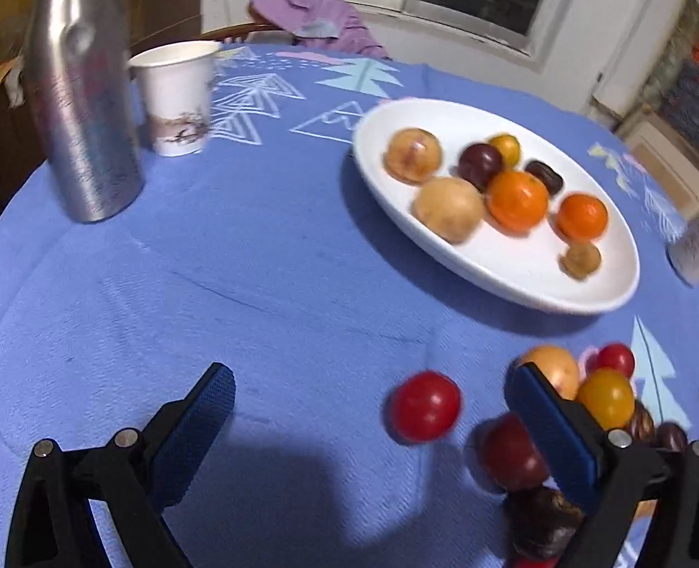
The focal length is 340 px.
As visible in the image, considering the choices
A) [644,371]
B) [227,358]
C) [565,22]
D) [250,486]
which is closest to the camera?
[250,486]

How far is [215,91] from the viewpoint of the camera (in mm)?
319

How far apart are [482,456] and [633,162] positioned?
25.41 inches

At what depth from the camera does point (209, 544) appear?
102 mm

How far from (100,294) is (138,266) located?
1.18 inches

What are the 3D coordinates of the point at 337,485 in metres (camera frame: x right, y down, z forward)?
(-0.006, 0.087, 0.129)

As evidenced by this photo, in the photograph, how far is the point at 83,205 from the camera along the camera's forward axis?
17.5 centimetres

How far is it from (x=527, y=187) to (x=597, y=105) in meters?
1.507

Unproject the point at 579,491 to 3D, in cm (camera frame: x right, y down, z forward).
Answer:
(5.3, 5.0, 5.5)

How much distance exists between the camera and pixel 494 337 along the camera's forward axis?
187 mm

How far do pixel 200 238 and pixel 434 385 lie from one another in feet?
0.521

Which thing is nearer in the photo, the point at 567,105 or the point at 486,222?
the point at 486,222

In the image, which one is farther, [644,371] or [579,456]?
[644,371]

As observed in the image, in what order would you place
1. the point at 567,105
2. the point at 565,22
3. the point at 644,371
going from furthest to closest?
the point at 567,105 → the point at 565,22 → the point at 644,371

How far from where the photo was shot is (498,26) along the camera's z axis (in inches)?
40.14

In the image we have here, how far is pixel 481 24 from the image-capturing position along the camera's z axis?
102.5 cm

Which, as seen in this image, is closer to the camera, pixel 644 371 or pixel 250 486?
pixel 250 486

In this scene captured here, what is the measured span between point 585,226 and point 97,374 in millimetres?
339

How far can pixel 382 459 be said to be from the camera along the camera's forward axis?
5.45 inches

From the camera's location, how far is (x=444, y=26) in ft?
3.337

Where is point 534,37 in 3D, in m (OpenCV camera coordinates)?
(0.770, -1.048, 1.009)

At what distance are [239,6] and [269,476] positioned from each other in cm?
145.0

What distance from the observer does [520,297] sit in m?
0.163
